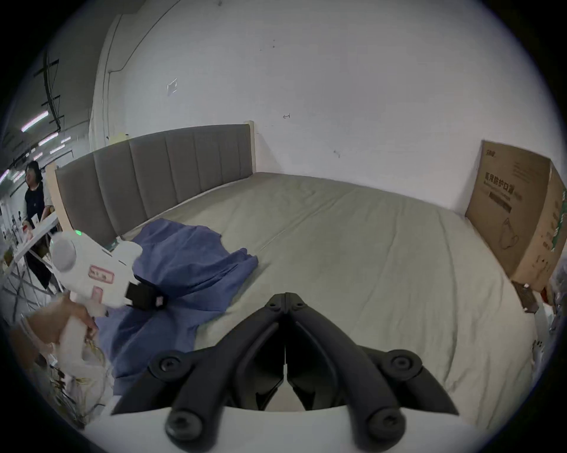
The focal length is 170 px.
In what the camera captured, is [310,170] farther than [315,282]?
Yes

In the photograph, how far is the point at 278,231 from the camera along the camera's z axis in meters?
0.476

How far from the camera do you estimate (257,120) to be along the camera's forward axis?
39.78 inches

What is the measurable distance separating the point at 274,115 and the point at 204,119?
724 mm

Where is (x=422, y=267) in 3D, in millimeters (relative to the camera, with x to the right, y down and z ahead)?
(357, 104, 325)

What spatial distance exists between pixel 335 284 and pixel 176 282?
1.036 ft

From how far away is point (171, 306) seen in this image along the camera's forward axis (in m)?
0.249

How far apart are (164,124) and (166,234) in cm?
193.9

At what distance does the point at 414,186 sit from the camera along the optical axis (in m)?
0.762

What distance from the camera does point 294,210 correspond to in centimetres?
59.6

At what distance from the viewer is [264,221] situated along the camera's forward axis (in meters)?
0.530

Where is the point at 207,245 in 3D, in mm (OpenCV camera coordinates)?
(-196, 47, 404)

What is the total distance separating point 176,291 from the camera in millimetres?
268

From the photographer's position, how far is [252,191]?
78.2cm

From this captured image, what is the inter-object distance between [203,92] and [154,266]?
1.504 metres

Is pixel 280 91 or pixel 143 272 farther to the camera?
pixel 280 91

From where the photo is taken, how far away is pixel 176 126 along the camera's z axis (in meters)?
1.367

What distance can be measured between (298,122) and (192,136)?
24.53 inches

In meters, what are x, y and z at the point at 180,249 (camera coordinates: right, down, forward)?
(-0.263, 0.058, 0.375)

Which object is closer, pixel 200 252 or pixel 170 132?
pixel 200 252

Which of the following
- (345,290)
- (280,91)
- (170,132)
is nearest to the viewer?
(345,290)

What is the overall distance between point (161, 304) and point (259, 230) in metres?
0.325

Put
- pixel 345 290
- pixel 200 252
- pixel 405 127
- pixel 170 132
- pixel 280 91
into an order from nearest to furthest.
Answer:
pixel 345 290 < pixel 200 252 < pixel 170 132 < pixel 405 127 < pixel 280 91
